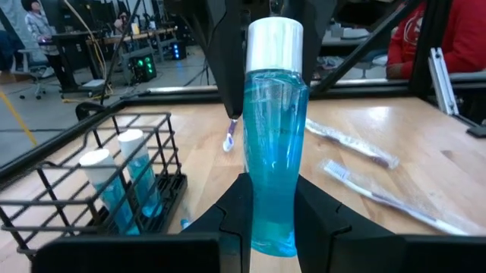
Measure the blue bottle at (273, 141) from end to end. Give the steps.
Real size ≈ 9.0 cm
Endpoints: (266, 253), (281, 18)
Size in pixels = √((281 − 266)² + (253 − 18)²) = 235 px
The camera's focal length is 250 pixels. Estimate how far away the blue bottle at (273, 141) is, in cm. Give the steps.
Distance from the camera = focal length × real size ÷ size in pixels = 250 × 9.0 ÷ 235 = 9.6 cm
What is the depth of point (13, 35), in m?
3.592
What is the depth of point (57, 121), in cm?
297.6
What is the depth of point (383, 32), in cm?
52.1
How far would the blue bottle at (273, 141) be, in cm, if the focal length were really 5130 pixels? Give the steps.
Distance from the camera = focal length × real size ÷ size in pixels = 5130 × 9.0 ÷ 235 = 196.5 cm
